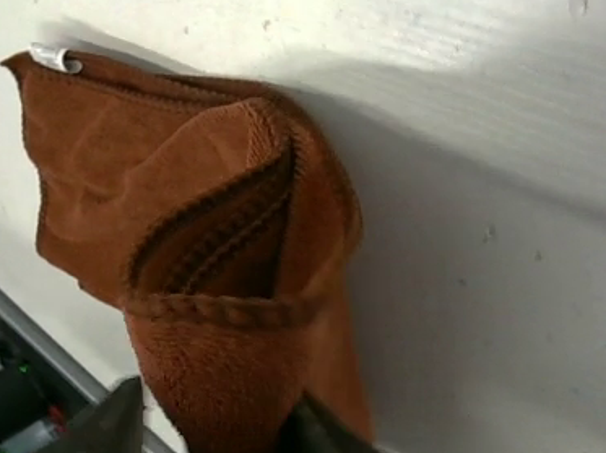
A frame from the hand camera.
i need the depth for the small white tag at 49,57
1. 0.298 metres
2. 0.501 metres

1. 0.298 metres

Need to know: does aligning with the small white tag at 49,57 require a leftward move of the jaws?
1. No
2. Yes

2. Yes

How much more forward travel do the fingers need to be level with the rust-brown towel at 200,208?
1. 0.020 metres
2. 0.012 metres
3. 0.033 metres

3. 0.033 metres

